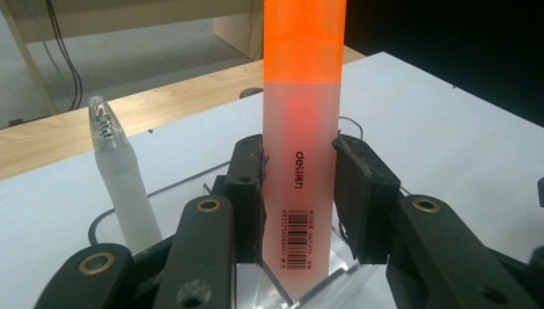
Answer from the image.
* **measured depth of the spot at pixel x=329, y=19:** 4 inches.
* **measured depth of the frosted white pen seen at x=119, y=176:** 4 inches.
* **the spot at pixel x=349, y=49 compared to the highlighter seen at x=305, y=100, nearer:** The highlighter seen at x=305, y=100.
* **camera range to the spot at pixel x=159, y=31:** 85 inches.
